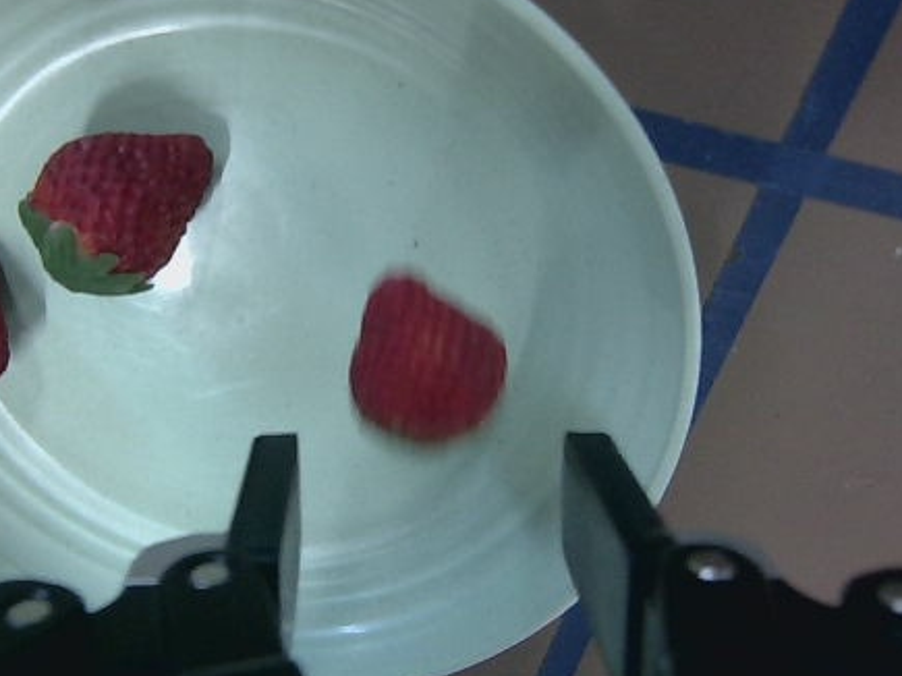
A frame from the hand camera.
- Is the width of the red strawberry at x=428, y=363 above 5 cm? (Y/N)
- N.
- Tell me the distance from the camera to the plate at x=397, y=115. Give it in cm. Answer in a sentence.
- The camera sees the plate at x=397, y=115 at a depth of 20 cm.
